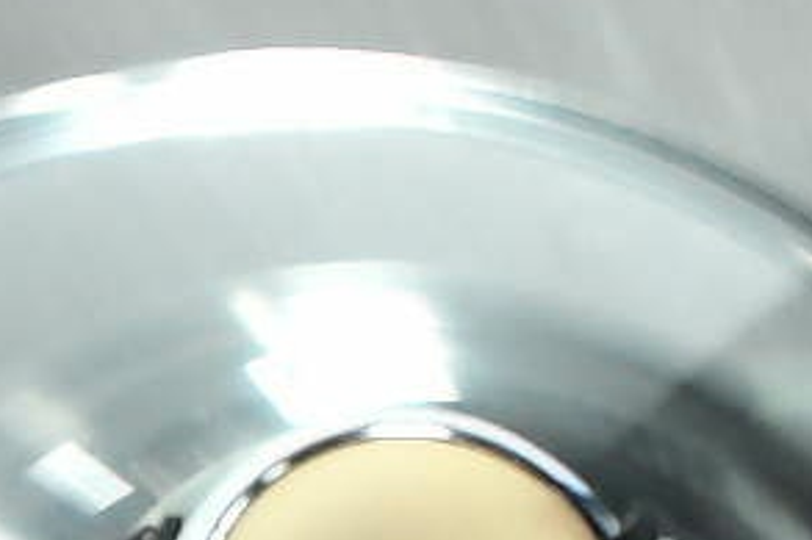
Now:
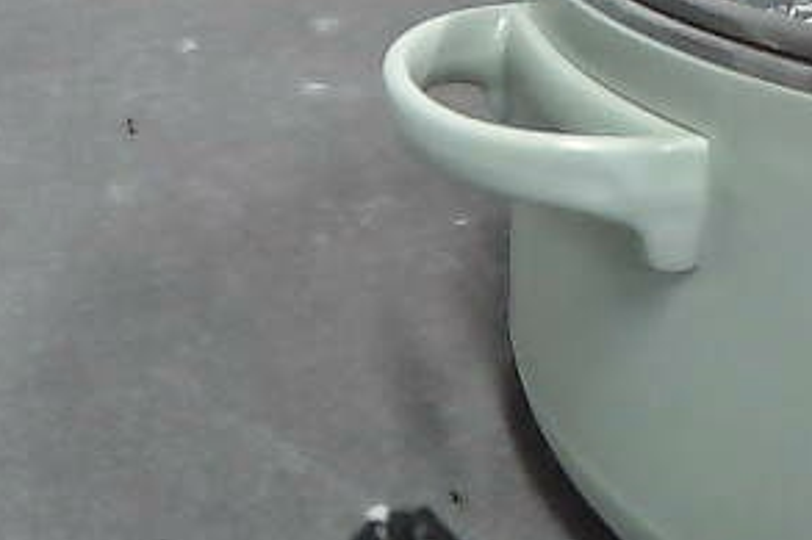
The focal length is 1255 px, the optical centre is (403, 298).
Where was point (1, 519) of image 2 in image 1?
out of view
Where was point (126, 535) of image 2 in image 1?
out of view
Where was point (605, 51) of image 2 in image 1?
out of view
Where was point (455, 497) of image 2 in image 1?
out of view
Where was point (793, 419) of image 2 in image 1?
out of view
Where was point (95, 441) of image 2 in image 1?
out of view
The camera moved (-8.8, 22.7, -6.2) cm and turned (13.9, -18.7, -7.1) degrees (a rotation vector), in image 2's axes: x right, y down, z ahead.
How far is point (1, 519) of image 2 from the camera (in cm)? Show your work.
Match in image 1: out of view, so can't triangulate
Estimated depth: about 31.2 cm
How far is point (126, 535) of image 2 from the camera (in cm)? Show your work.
Match in image 1: out of view, so can't triangulate
Estimated depth: about 30.4 cm
